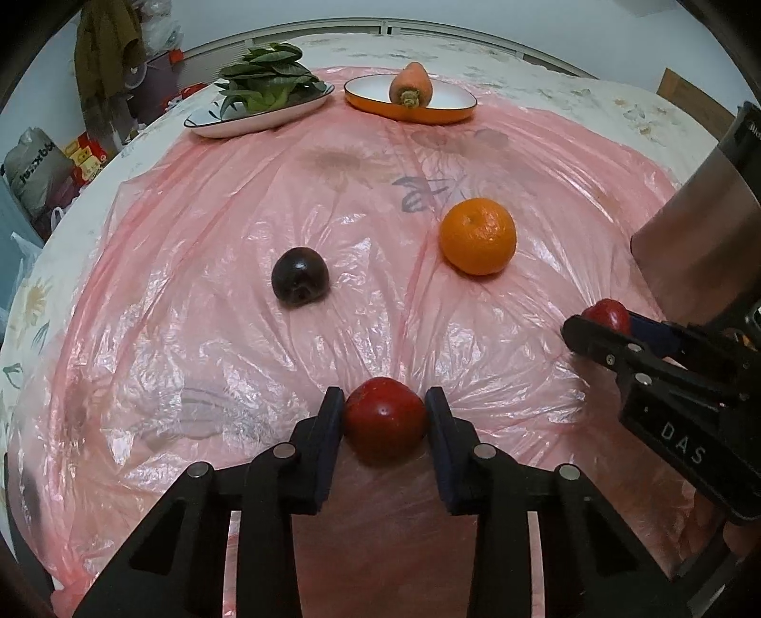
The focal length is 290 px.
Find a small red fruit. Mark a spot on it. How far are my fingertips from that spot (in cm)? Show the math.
Where the fingertips would meet: pixel (381, 396), depth ≈ 13.1 cm
Small red fruit: pixel (385, 421), depth ≈ 9.6 cm
Ahead = object depth - fingertip depth = 9.6 - 13.1 = -3.5 cm
Right of the fingertips ≈ 0.2 cm
Down from the fingertips ≈ 0.0 cm
Total distance = √(ahead² + right² + down²) = √((-3.5)² + 0.2² + 0.0²) = 3.5 cm
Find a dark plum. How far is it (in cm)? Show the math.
Location: (301, 276)
Opposite edges: (290, 249), (308, 304)
Apparent size = √((308 - 290)² + (304 - 249)²) = 58 px
True size ≈ 2.8 cm
Depth = focal length · true size / apparent size = 290 · 2.8 / 58 = 14.0 cm
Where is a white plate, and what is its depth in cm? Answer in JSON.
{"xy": [248, 126], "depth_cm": 22.2}
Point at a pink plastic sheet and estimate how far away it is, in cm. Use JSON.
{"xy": [190, 285], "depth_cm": 13.1}
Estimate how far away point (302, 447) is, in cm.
7.9
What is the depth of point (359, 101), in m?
0.260
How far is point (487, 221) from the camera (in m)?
0.141
